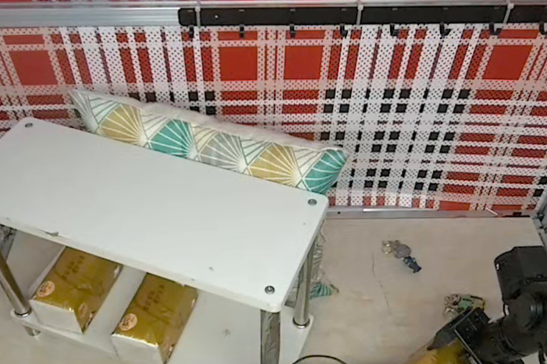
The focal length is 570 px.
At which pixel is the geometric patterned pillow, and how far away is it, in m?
(304, 166), 0.783 m
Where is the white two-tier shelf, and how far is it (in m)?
(202, 273), 0.694 m
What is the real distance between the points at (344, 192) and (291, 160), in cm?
50.7
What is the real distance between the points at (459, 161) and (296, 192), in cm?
57.3
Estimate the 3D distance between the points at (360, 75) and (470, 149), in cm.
30.4
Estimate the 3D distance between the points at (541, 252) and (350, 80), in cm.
50.2
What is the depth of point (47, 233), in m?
0.743
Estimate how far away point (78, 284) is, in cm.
94.6
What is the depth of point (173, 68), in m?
1.018
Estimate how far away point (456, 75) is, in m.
1.038
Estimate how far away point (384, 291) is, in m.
1.114
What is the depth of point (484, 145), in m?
1.165
